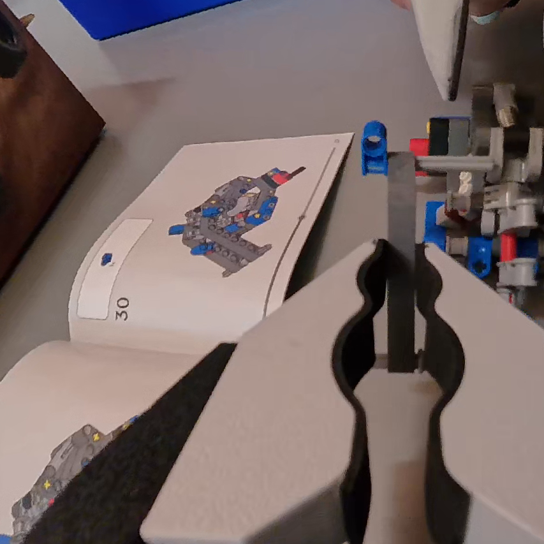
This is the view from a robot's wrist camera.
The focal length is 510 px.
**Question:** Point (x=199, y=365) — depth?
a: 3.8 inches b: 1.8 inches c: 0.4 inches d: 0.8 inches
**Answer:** a

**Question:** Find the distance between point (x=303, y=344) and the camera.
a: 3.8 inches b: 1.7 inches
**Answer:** a

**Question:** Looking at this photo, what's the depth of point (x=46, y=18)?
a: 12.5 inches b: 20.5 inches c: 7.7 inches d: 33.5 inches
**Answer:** b

